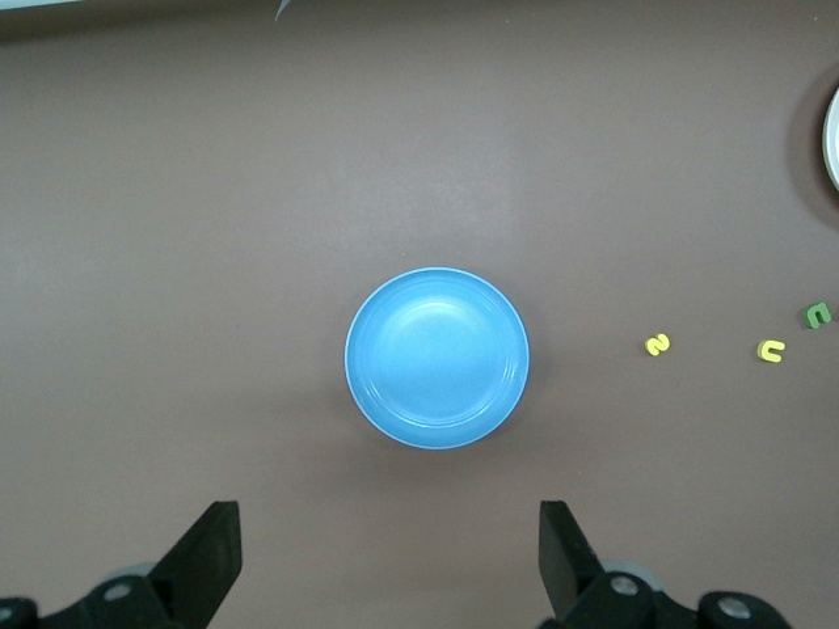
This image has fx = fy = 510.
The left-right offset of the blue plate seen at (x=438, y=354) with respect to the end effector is 2.6 centimetres to the right.
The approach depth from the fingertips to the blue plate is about 40.0 centimetres.
